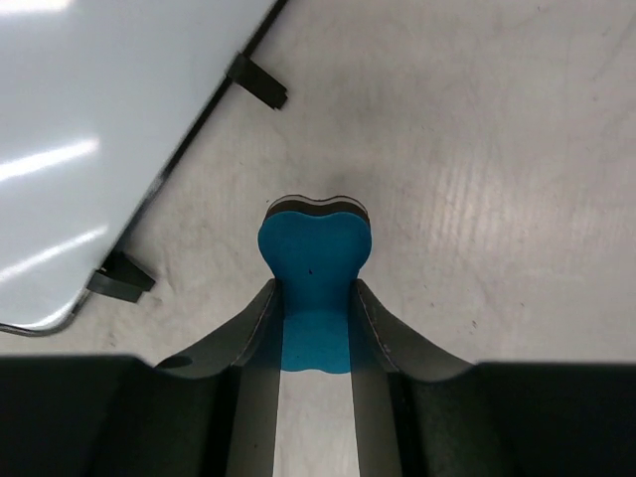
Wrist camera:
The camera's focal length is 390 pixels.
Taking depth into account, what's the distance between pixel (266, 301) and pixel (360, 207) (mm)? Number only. 50
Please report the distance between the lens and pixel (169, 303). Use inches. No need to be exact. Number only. 10
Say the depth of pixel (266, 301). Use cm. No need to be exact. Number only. 11
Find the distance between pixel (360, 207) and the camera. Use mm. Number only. 140
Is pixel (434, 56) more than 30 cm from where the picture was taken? No.
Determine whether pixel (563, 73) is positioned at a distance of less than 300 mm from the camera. Yes.
